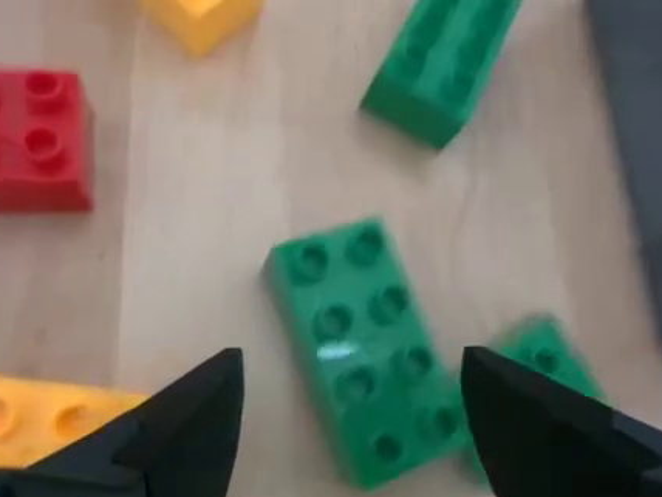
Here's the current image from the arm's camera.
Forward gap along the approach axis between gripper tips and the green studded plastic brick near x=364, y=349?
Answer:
14 millimeters
